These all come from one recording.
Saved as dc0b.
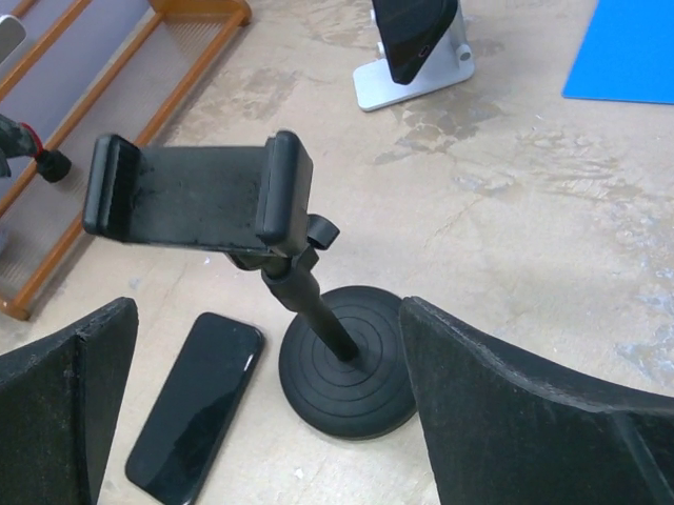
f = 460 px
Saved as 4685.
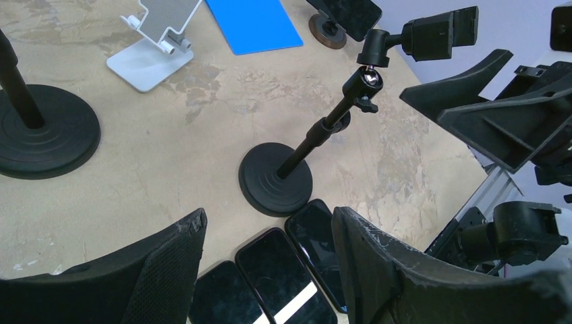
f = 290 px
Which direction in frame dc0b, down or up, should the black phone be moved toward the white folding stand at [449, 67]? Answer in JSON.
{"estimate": "up"}
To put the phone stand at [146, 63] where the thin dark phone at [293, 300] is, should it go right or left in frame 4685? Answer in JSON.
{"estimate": "right"}
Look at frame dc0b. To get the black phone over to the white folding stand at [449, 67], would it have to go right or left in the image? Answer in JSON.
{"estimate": "right"}
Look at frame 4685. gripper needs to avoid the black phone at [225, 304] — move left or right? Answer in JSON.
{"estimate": "right"}
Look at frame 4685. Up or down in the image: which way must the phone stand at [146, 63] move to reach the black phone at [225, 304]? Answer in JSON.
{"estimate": "down"}
